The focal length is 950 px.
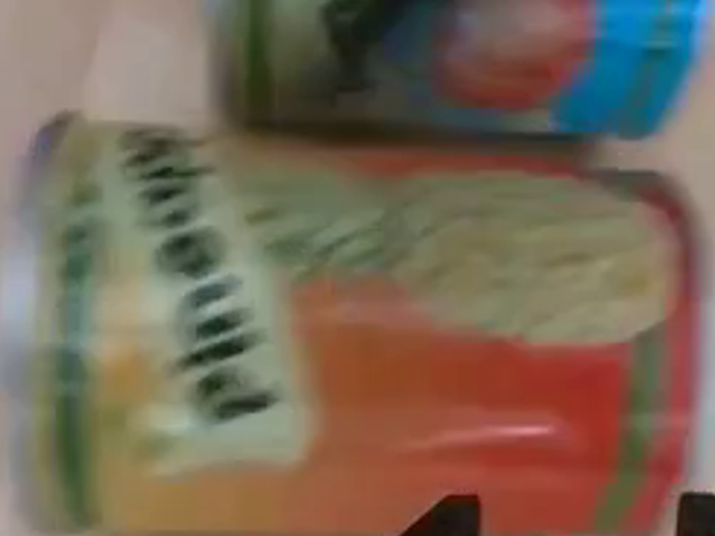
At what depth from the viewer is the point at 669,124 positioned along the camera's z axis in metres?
0.247

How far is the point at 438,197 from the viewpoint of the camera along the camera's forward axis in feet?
0.494

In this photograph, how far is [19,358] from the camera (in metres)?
0.137

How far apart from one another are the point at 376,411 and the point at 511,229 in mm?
35

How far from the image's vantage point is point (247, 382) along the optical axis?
0.450 ft

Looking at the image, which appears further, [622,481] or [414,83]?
[414,83]

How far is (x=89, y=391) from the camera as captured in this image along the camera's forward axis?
0.448ft

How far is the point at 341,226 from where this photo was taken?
5.73 inches

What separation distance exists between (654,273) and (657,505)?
0.037m

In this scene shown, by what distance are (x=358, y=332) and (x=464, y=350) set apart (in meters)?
0.016

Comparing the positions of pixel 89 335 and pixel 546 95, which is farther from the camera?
pixel 546 95

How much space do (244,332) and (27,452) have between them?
0.035 metres

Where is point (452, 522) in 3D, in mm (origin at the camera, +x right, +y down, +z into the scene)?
(10, 26, 93)

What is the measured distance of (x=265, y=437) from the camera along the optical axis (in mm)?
138

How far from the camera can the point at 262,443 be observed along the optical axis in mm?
139

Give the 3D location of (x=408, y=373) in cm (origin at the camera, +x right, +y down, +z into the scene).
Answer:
(0.8, 1.6, 13.8)

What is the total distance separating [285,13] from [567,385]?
0.257 ft

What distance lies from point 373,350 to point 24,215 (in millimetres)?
54

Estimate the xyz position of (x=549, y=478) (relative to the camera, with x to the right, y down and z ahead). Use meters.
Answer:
(0.030, 0.033, 0.142)

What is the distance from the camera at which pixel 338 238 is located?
14.4 cm

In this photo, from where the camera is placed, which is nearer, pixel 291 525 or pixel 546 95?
pixel 291 525
